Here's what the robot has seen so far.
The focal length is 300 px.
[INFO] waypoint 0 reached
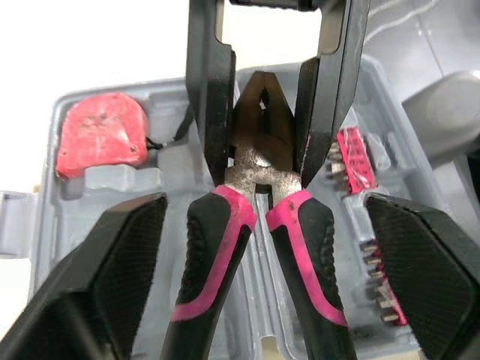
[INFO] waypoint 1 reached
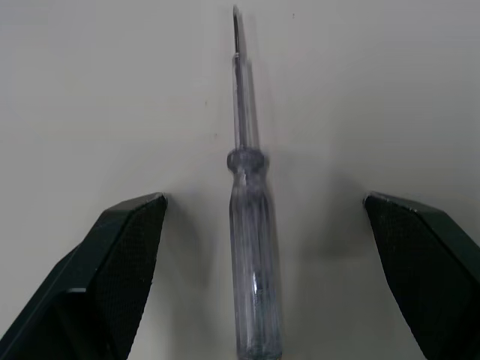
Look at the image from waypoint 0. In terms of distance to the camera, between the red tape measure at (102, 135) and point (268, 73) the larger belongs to the red tape measure at (102, 135).
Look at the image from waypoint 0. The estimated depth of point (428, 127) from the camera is 325 mm.
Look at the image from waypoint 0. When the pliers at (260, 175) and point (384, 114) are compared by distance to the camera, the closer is the pliers at (260, 175).
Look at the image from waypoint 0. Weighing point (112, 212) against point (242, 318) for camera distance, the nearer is point (112, 212).
